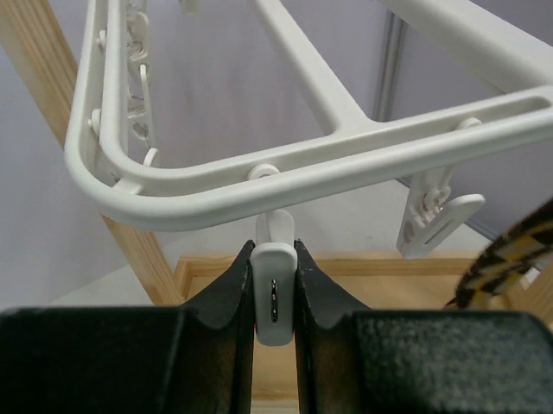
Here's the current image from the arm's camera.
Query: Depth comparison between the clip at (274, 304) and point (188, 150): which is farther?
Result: point (188, 150)
